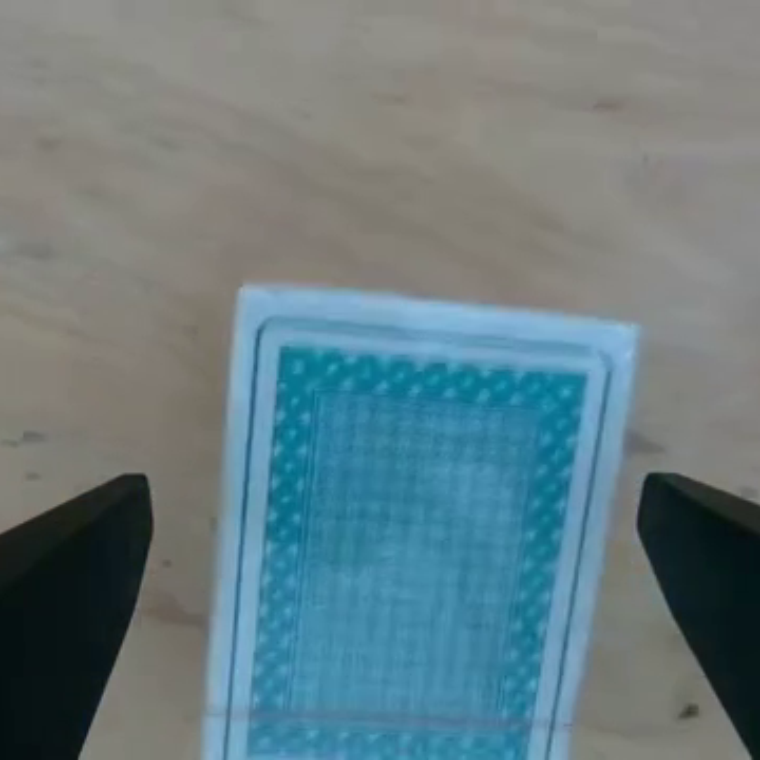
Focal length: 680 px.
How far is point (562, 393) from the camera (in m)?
0.118
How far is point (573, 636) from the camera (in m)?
0.131
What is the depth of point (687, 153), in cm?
12.6
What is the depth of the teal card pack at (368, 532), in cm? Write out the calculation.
True span ≈ 7.1 cm
Edges: (223, 521), (602, 550)
Apparent span = √((602 − 223)² + (550 − 521)²) = 380 px
Depth = focal length × true span / apparent span = 680 × 7.1 / 380 = 12.7 cm
